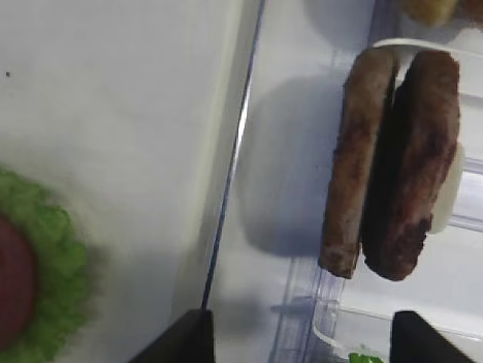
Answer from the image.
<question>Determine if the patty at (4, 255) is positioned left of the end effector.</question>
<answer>Yes.</answer>
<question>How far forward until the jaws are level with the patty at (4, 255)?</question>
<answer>11.2 cm along the approach axis.</answer>
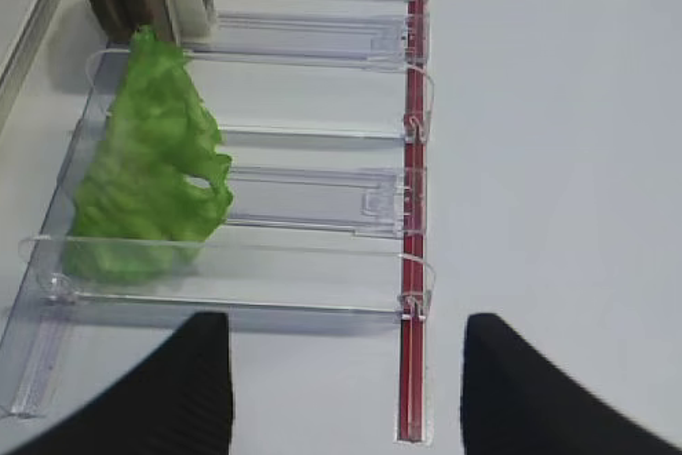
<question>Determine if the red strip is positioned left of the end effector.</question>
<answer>No.</answer>
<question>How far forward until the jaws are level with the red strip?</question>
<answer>13.1 cm along the approach axis.</answer>
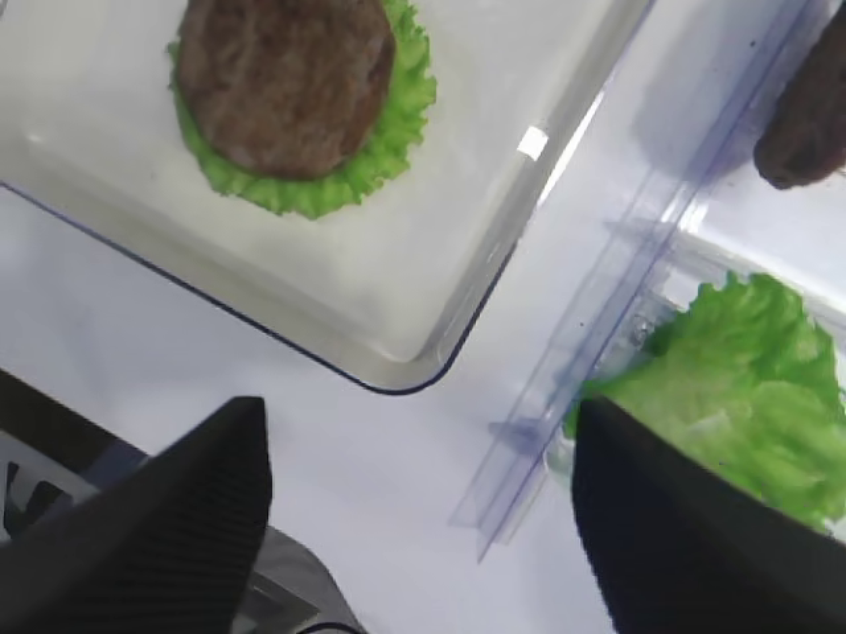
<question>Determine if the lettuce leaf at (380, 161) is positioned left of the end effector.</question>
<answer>Yes.</answer>
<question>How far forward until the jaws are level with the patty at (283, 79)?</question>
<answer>17.1 cm along the approach axis.</answer>
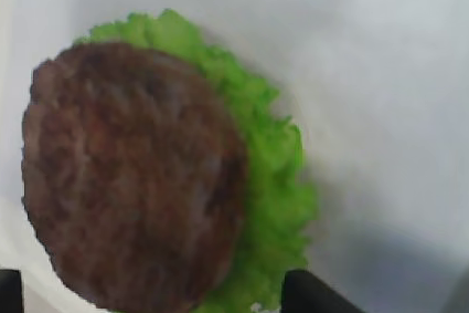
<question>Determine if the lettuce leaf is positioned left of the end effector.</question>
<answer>No.</answer>
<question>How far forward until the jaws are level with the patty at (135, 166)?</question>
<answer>5.1 cm along the approach axis.</answer>
